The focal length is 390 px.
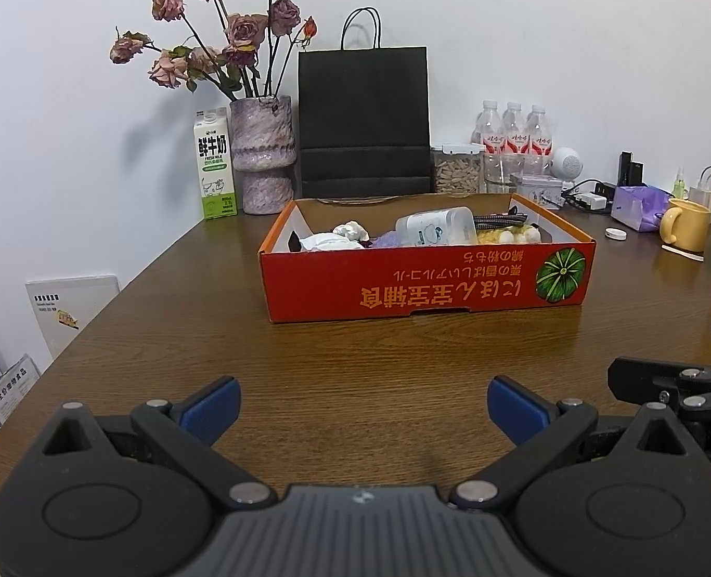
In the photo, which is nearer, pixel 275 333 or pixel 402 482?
pixel 402 482

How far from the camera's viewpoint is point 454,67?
2.482 ft

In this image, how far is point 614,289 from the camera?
1.313ft

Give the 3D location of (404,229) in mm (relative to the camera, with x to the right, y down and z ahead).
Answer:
(57, -68, 445)

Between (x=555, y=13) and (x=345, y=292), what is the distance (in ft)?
2.94

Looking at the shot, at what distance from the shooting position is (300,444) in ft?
0.77

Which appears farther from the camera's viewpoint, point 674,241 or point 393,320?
point 674,241

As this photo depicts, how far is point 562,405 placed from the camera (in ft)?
0.32

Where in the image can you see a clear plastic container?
[435, 226]

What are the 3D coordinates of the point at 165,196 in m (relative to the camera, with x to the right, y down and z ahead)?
(-0.478, -0.230, 0.875)

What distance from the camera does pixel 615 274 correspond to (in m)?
0.44

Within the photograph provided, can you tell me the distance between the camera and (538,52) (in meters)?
0.73

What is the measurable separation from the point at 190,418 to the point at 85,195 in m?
1.07

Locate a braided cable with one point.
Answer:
(500, 219)

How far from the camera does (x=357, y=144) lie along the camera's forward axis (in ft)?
2.40

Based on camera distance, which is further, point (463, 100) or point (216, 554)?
point (463, 100)

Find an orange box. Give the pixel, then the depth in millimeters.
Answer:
(420,279), 351 millimeters

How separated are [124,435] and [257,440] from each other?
17.1cm

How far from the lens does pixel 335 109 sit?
27.74 inches

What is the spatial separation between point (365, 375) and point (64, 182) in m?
1.06
